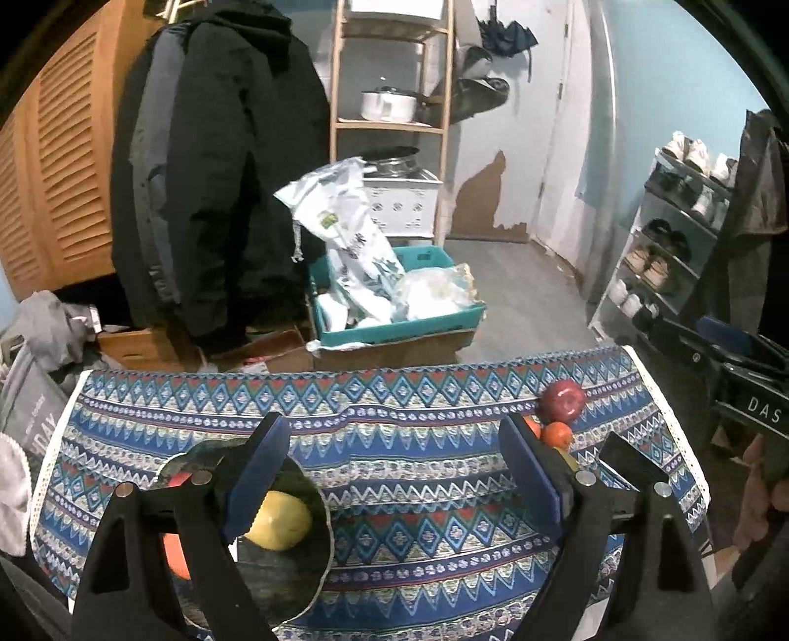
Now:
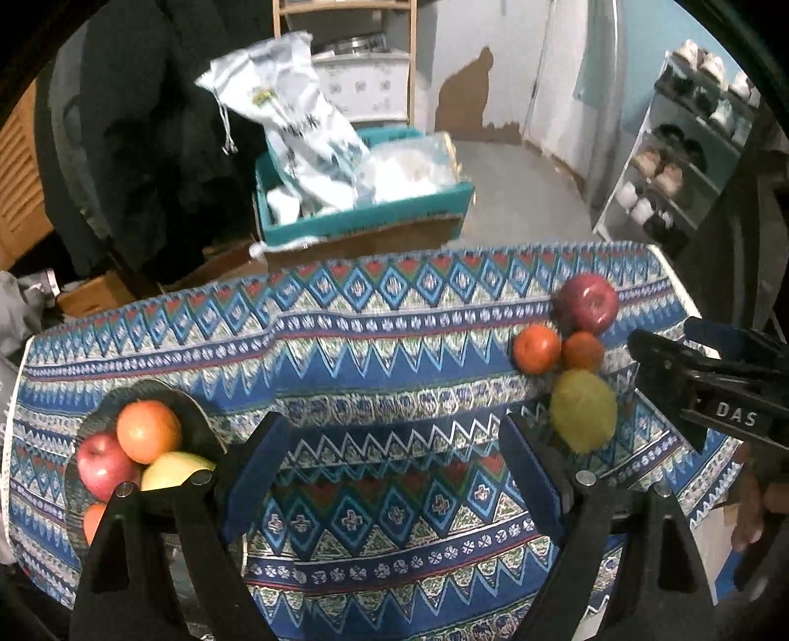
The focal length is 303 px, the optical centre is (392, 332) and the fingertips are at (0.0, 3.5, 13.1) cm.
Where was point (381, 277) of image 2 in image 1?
[418, 383]
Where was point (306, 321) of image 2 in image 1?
[369, 411]
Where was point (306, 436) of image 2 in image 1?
[372, 485]
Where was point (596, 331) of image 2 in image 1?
[568, 420]
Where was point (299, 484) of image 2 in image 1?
[365, 515]
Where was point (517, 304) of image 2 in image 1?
[511, 403]
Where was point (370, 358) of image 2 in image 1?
[411, 438]
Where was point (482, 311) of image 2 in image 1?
[486, 409]
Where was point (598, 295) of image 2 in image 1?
[570, 395]
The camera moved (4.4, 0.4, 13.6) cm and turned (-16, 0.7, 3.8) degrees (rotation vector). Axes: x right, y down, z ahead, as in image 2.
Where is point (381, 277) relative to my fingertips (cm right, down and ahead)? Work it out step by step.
Match in image 1: (418, 383)
Lens distortion: small
Corrected for the turn = (418, 383) rotated by (16, -0.7, -3.8) degrees = (415, 296)
Parallax in x = 415 - 381 = 34 px
Pixels from centre = 415 - 392 = 23 px
Depth = (focal length * move right - pixels from centre * move ahead) / parallax = (303 * 4.4 - 23 * 13.6) / 34 = (1333.2 - 312.8) / 34 = 1020.4 / 34 = 30.0 cm
Right of the camera = (x - centre x) * depth / focal length = (381 - 392) * 30.0 / 303 = -1.1 cm
Down from the camera = (y - centre y) * depth / focal length = (277 - 332) * 30.0 / 303 = -5.4 cm
From the fingertips = (right, down, depth) - fingertips = (-1.1, -5.4, 30.0) - (0.0, 3.5, 13.1) = (-1.1, -8.9, 16.9) cm
Would closing now pinch that exact spot? no
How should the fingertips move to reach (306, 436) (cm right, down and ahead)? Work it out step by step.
Match in image 1: (372, 485)
Lens distortion: small
Corrected for the turn = (372, 485) rotated by (16, -0.7, -3.8) degrees = (377, 391)
Parallax in x = 377 - 306 = 71 px
Pixels from centre = 377 - 392 = -15 px
Depth = (focal length * move right - pixels from centre * move ahead) / parallax = (303 * 4.4 - (-15) * 13.6) / 71 = (1333.2 - (-204)) / 71 = 1537.2 / 71 = 21.7 cm
Right of the camera ~ -6.6 cm
Down from the camera ~ 8.0 cm
From the fingertips = (right, down, depth) - fingertips = (-6.6, 8.0, 21.7) - (0.0, 3.5, 13.1) = (-6.6, 4.5, 8.6) cm
Would closing now pinch that exact spot? no
